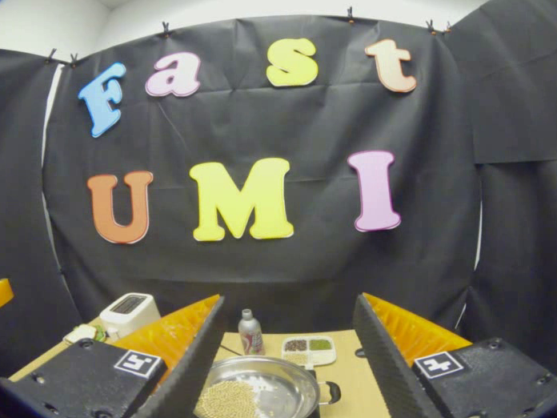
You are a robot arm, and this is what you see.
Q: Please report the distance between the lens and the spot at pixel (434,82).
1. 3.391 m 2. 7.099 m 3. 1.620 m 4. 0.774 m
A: 4
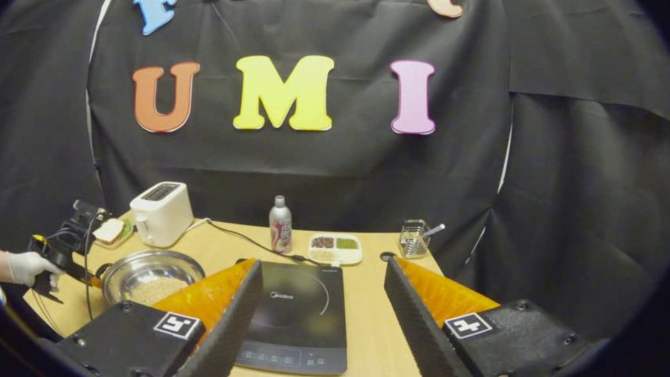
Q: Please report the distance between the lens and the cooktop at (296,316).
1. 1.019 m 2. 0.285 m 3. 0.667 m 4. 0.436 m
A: 4
